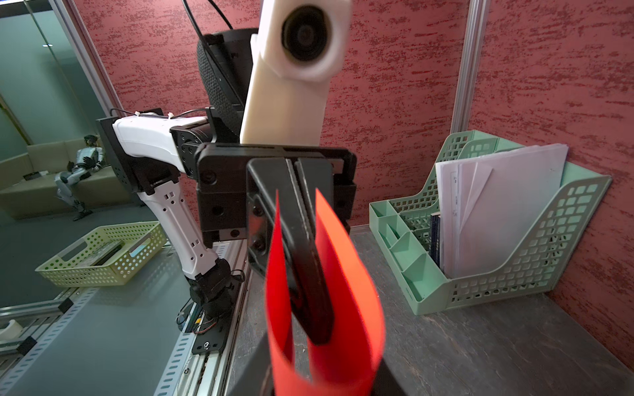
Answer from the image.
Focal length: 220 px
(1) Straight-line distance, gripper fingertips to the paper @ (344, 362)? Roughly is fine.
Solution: It's 29 mm.
